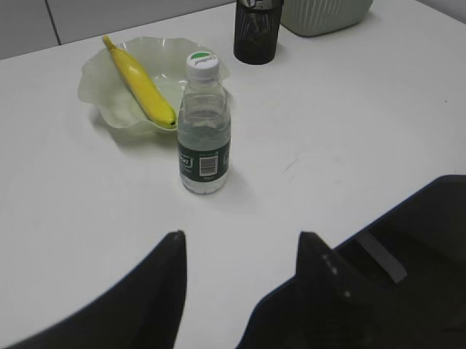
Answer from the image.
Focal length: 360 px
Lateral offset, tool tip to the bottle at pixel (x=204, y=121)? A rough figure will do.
3 cm to the left.
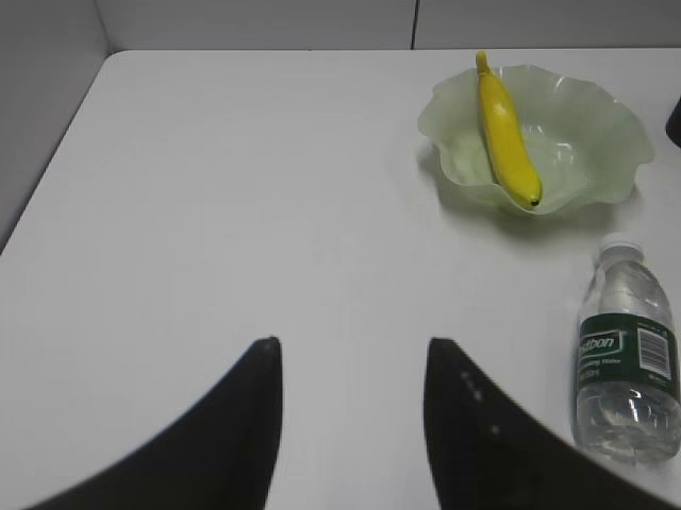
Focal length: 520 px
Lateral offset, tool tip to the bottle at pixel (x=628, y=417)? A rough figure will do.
17 cm to the right.
